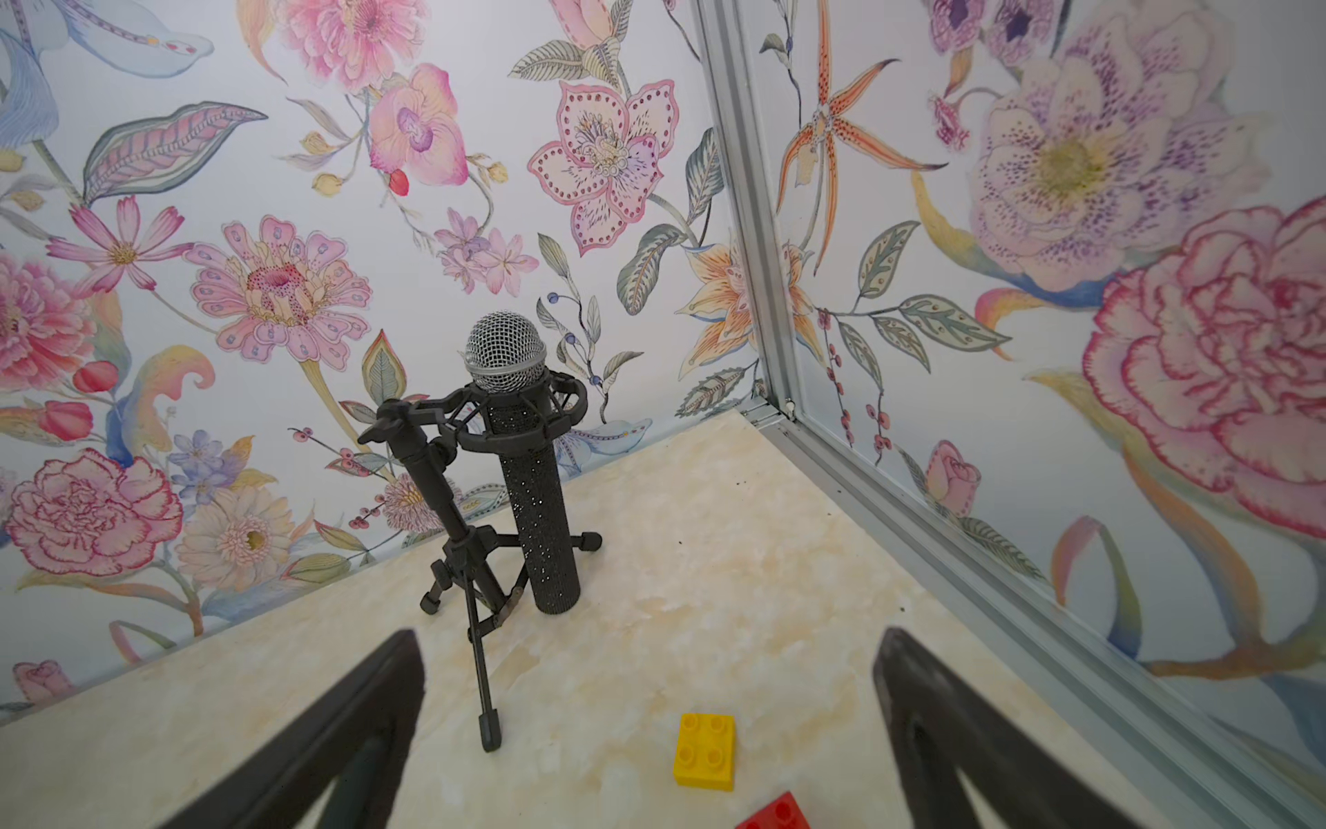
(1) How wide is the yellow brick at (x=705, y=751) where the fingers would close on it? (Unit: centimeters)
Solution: 3.2 cm
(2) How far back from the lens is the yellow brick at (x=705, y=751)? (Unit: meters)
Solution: 0.259 m
